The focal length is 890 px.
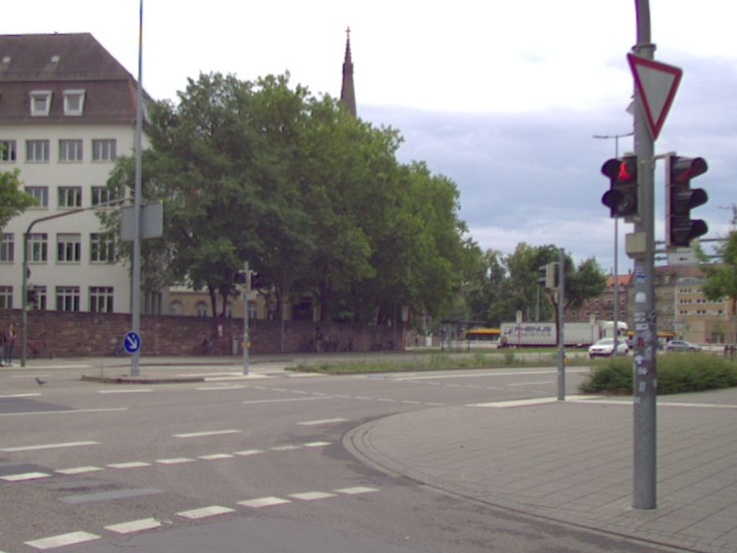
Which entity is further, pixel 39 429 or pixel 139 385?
pixel 139 385

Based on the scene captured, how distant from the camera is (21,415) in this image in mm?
13262

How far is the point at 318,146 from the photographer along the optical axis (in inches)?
2325

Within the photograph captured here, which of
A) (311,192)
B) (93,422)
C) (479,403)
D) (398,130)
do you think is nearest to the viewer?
(93,422)

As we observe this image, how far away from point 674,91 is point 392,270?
6008 cm

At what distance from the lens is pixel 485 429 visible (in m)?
13.0

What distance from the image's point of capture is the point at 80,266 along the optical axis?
57807 mm

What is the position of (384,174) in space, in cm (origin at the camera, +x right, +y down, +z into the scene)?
(88, -643, 5886)

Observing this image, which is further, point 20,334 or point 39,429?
point 20,334

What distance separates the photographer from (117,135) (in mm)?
58350

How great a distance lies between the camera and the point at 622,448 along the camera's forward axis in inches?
435

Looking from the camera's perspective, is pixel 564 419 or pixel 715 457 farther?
pixel 564 419

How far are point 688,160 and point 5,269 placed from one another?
5635cm

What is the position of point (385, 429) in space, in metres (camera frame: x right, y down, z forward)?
(0.23, 2.16, 13.08)

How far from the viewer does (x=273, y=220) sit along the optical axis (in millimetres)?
50980

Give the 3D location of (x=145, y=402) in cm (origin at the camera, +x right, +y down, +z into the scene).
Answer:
(-426, 232, 1658)

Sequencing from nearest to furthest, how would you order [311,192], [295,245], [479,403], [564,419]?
[564,419], [479,403], [295,245], [311,192]

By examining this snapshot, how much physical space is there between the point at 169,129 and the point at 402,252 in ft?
61.9

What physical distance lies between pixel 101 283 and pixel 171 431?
48.1m

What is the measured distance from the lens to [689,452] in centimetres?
1047

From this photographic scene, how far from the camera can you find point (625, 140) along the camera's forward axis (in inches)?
330

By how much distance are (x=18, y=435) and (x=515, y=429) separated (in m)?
6.83

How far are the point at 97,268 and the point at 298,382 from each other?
127ft
